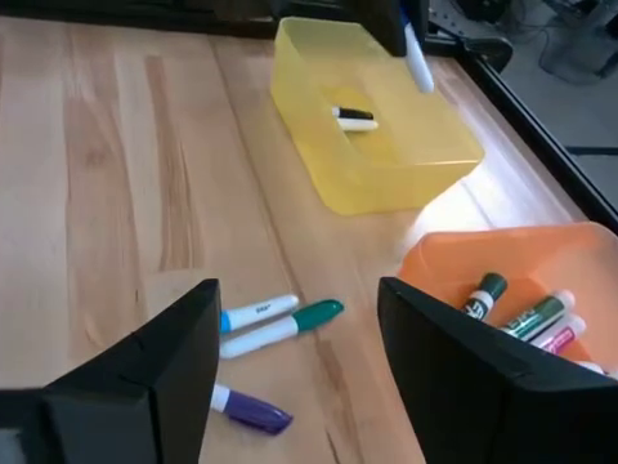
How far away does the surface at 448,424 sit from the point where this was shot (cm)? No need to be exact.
8 cm.
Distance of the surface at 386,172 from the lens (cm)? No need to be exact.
Its depth is about 31 cm.
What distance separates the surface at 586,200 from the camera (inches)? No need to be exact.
Depth: 18 in.
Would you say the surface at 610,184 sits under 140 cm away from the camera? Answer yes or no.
No
